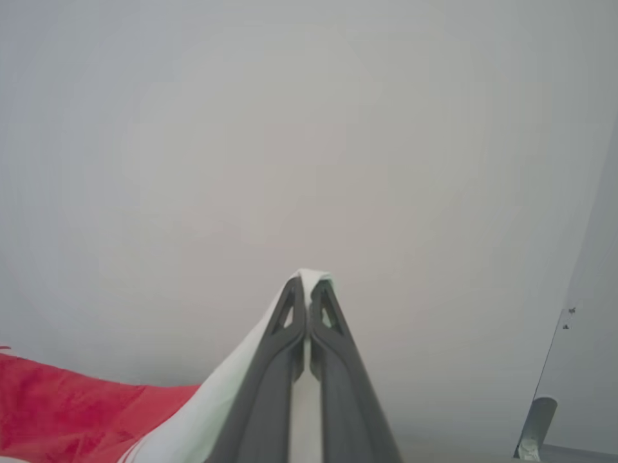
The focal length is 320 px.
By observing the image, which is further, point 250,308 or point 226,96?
point 250,308

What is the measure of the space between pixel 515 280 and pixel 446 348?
0.15m

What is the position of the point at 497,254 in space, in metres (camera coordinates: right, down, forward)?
(0.268, 0.033, 0.454)

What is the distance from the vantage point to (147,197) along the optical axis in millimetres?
546

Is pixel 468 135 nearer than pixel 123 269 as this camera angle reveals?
Yes

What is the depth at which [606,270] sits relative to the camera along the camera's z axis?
0.42m

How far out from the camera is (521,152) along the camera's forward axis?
0.39 metres

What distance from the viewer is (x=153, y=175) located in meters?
0.53

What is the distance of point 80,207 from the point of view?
58.8 centimetres

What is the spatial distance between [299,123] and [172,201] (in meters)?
0.26

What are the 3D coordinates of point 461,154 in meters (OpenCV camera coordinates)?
(0.198, -0.101, 0.414)

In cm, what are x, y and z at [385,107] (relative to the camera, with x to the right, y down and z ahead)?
(9.9, -16.0, 41.2)

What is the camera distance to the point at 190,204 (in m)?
0.53

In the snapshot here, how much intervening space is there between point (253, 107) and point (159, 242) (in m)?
0.30

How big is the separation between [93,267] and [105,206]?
132mm

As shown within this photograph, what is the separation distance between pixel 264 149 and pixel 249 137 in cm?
2.7

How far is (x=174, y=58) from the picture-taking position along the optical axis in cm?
44.0

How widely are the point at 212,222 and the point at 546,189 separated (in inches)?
19.15

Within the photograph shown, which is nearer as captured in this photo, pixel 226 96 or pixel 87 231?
pixel 226 96

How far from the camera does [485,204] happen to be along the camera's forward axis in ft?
1.43

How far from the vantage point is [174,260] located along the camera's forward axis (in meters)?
0.58
